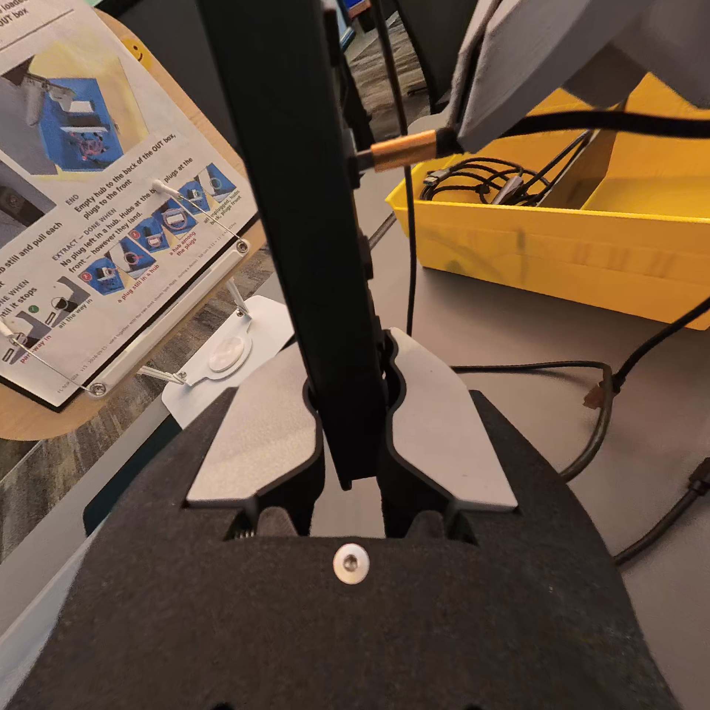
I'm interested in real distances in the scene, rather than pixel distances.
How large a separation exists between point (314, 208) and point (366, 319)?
0.029 m

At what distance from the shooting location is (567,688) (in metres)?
0.038

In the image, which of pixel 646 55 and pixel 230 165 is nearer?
pixel 646 55

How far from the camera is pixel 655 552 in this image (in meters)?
0.174

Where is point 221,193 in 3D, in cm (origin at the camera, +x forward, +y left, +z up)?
(31.5, 14.1, 17.1)

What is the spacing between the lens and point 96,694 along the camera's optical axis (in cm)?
3.7

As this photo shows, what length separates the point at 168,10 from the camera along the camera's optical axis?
0.581 m

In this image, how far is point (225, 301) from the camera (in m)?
2.129

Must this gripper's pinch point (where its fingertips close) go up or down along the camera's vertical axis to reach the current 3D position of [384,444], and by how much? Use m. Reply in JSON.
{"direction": "down", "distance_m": 0.031}

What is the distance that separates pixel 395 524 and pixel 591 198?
40.0 cm

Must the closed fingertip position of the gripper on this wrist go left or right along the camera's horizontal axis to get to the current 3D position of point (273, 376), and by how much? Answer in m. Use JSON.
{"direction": "left", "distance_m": 0.026}

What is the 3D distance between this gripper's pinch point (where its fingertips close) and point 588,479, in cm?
19.6

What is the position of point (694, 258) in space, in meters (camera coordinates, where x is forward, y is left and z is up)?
(0.186, -0.212, 0.060)

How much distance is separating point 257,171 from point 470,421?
79 millimetres

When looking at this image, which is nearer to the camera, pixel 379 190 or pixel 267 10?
pixel 267 10

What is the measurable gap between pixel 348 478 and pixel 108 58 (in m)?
0.402

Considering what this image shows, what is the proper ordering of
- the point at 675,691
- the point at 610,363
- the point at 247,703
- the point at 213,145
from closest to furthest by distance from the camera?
the point at 247,703 < the point at 675,691 < the point at 610,363 < the point at 213,145

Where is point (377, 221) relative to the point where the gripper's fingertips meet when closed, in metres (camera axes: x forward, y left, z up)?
(0.361, -0.038, 0.218)

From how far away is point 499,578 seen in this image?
48 millimetres

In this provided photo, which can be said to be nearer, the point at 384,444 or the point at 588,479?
the point at 384,444

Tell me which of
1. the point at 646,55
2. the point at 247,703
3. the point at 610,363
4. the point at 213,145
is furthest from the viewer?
the point at 213,145

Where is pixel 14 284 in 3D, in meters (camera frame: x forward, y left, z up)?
(0.247, 0.283, 0.058)

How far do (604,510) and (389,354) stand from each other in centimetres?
19.5

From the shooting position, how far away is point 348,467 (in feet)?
0.339

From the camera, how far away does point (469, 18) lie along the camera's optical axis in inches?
40.18

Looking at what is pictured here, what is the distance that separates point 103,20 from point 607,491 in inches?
21.54

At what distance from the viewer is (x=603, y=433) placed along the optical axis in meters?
0.201
